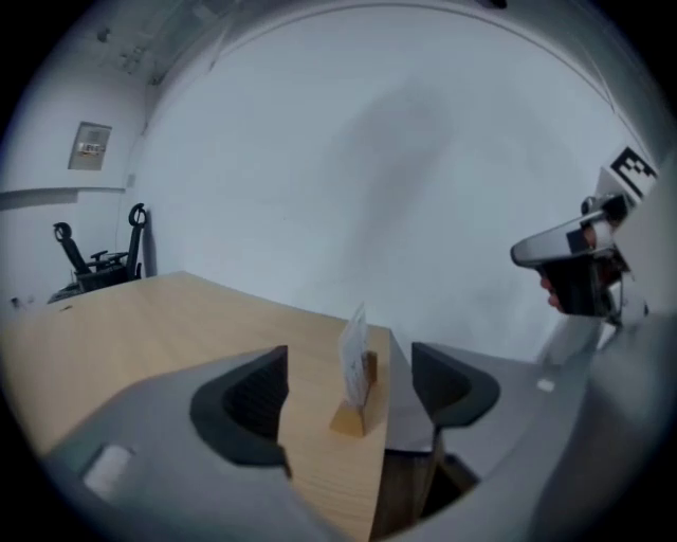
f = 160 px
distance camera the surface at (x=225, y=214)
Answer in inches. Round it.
20 inches.
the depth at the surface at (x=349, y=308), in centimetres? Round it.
43 centimetres.
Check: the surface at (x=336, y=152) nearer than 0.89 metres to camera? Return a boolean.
True
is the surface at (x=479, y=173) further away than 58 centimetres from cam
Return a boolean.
False
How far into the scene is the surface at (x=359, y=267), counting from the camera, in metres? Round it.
0.41 metres.
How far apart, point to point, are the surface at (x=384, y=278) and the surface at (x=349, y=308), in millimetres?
125 millimetres.
